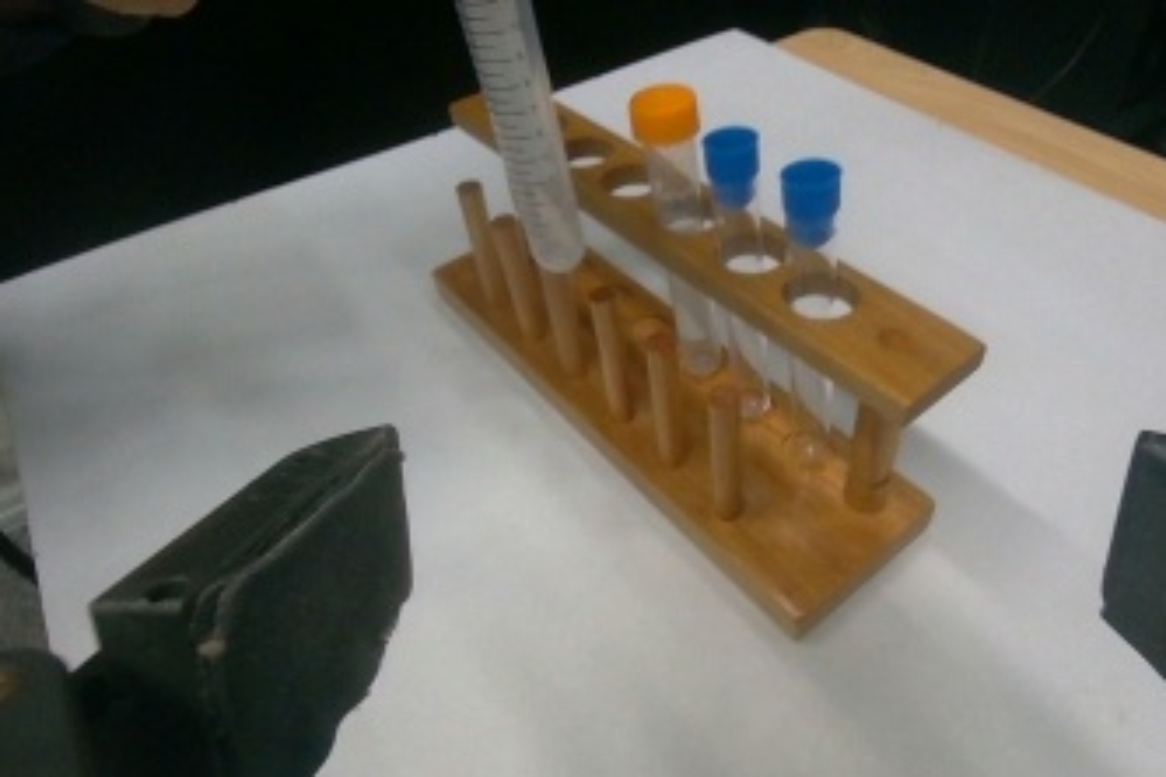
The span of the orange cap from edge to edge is 2.0 centimetres.
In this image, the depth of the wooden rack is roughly 25.3 centimetres.
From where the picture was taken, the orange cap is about 22.4 centimetres away.
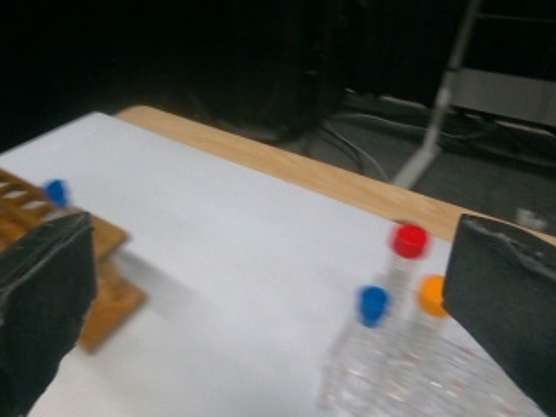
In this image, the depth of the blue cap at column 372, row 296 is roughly 20.0 centimetres.
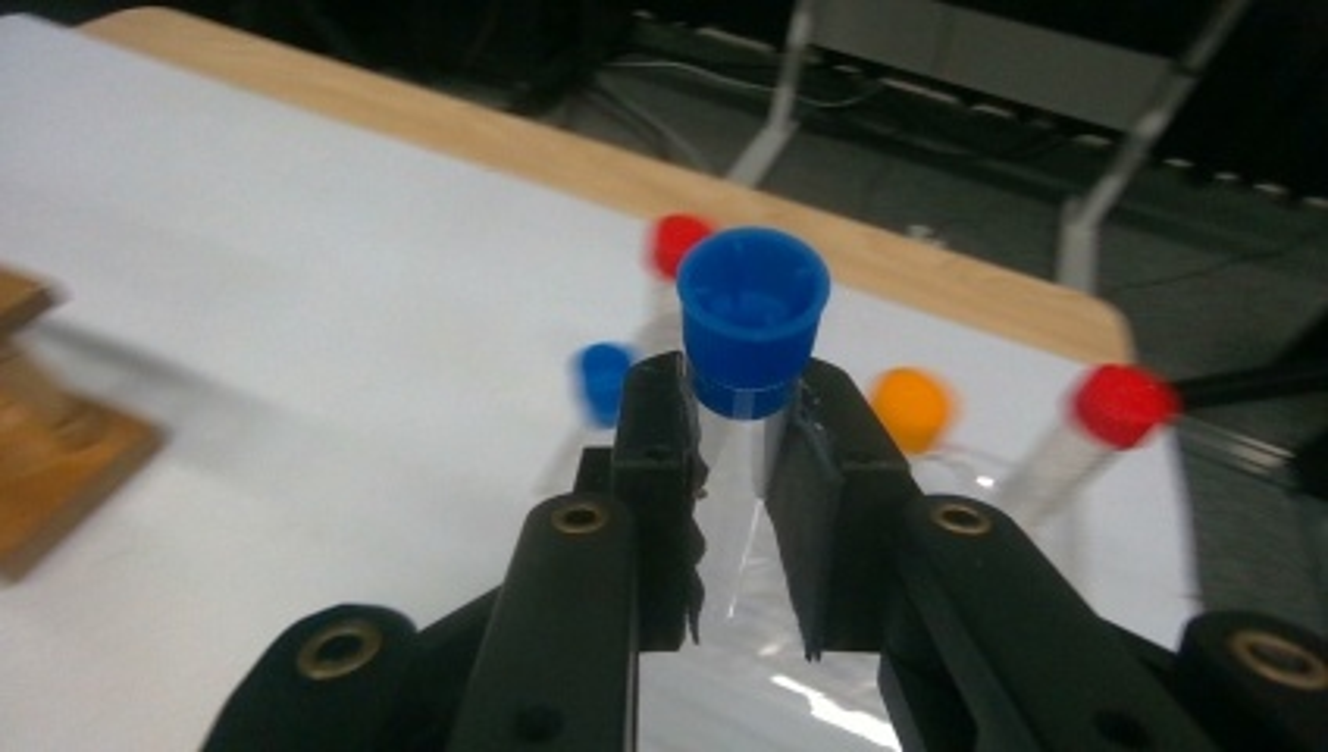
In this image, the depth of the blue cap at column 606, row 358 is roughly 17.4 centimetres.
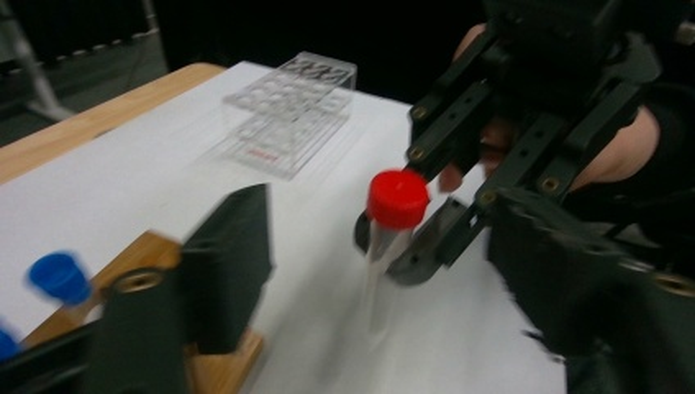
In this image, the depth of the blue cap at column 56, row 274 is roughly 13.1 centimetres.
